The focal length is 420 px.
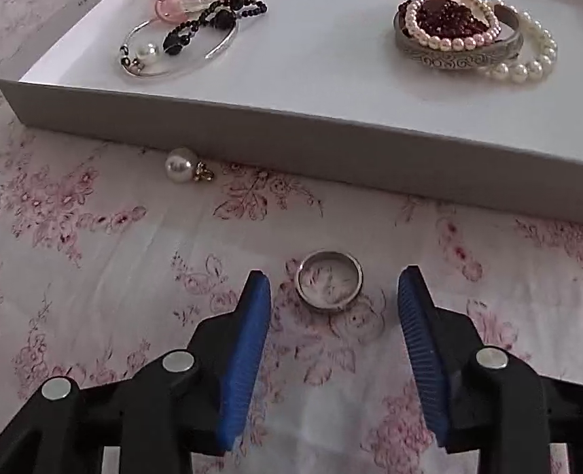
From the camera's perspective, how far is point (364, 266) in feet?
0.44

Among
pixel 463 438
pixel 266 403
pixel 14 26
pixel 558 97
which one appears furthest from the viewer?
pixel 14 26

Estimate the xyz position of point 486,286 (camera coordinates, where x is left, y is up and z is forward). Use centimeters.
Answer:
(-6.1, -1.7, 12.3)

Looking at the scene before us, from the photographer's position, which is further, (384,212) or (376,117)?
(376,117)

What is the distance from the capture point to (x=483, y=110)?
0.519ft

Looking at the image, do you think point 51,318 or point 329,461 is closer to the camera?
point 329,461

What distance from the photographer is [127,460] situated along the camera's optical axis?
58 mm

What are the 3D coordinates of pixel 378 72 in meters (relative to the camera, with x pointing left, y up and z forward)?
(-0.039, 0.074, 0.177)

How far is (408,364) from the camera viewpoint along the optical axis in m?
0.12

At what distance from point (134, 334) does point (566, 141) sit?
0.18m

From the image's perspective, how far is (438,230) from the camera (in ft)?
0.45

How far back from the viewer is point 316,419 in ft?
0.36

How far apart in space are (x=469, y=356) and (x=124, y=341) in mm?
105

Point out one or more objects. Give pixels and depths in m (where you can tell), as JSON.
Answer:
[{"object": "silver ring", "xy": [328, 281]}, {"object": "grey tray", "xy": [350, 141], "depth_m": 0.125}]

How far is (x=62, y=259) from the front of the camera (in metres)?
0.15

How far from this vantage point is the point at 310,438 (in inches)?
4.28

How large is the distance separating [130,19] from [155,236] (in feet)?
0.57

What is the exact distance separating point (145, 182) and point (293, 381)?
0.319 ft
